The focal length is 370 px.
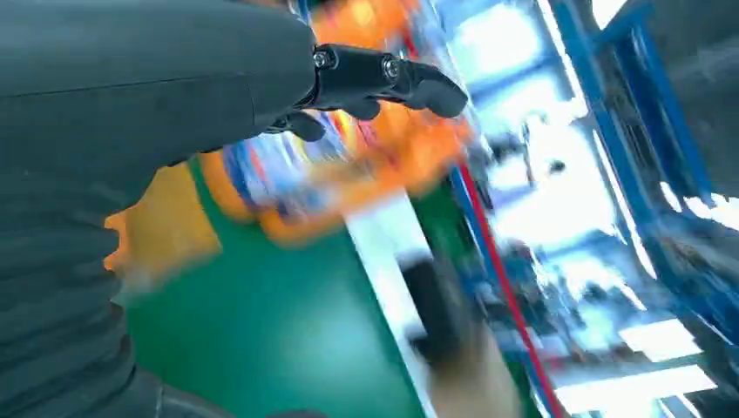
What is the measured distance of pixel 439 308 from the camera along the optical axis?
2.480 feet

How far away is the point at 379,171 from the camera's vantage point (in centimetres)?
41.7
